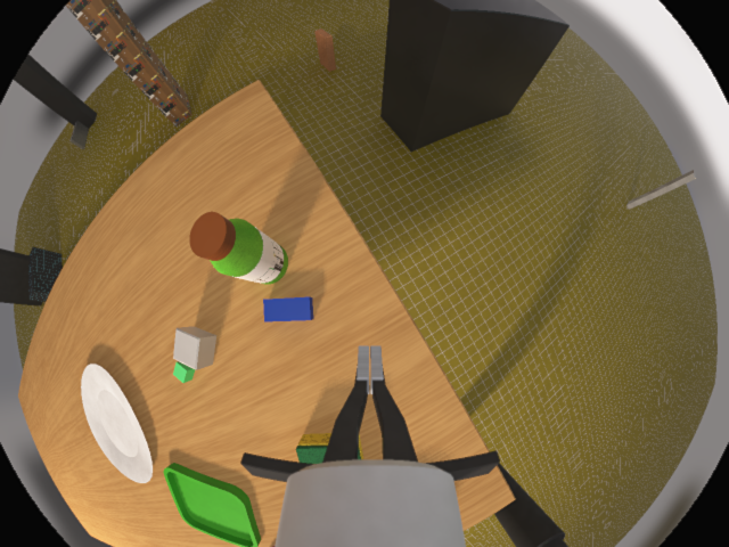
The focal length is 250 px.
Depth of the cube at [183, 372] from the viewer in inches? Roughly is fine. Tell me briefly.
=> Roughly 8 inches from the viewpoint.
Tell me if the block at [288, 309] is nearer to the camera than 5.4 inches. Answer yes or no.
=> no
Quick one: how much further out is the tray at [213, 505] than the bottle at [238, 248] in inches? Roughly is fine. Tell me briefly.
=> 2 inches.
